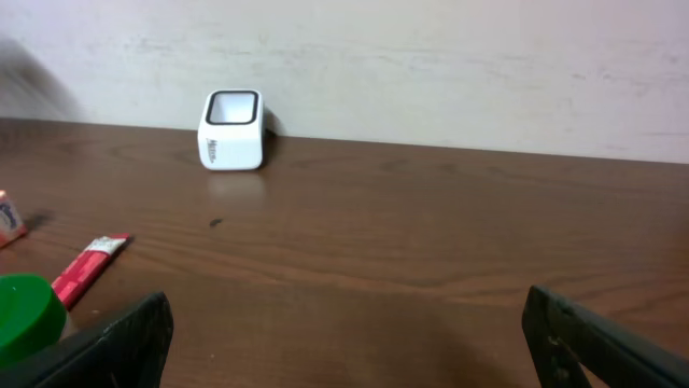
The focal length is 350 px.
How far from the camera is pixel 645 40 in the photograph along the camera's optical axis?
0.479 m

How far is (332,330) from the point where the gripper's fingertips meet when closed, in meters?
0.201

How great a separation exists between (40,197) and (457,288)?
505mm

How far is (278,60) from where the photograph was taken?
0.558m

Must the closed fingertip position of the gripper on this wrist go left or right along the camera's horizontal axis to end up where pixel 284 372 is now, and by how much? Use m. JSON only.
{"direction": "left", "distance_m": 0.040}

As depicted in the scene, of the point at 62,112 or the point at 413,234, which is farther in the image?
the point at 62,112

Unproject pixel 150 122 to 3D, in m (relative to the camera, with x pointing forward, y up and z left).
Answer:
(0.644, 0.130, 0.354)

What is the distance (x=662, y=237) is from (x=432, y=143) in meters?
0.322

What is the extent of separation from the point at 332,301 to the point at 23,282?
210 millimetres

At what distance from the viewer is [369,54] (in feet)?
1.755

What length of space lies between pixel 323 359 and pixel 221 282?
12.3 cm

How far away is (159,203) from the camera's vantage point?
432mm

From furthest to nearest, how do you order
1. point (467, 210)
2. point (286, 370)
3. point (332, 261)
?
point (467, 210) → point (332, 261) → point (286, 370)

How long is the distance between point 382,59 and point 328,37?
89 millimetres

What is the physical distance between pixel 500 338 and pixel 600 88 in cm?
44.7

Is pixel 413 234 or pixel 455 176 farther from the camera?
pixel 455 176

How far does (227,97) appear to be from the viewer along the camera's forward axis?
1.753 ft

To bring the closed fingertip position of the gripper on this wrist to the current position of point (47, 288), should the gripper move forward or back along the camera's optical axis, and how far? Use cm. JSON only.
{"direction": "forward", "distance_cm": 10.4}

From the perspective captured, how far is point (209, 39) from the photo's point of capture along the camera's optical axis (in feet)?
1.818

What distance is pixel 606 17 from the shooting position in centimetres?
47.0

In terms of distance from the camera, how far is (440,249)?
36.9 cm

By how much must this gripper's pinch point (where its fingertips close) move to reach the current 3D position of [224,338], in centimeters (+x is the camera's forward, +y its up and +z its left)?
(17.7, -8.0, 9.1)

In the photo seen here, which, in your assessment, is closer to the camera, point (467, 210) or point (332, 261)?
point (332, 261)

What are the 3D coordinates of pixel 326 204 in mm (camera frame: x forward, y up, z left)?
(438, -15, 18)

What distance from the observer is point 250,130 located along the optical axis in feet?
1.590

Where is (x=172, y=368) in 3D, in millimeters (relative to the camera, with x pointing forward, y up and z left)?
(250, -127, 122)

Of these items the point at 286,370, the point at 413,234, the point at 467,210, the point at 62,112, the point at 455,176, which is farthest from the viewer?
the point at 62,112
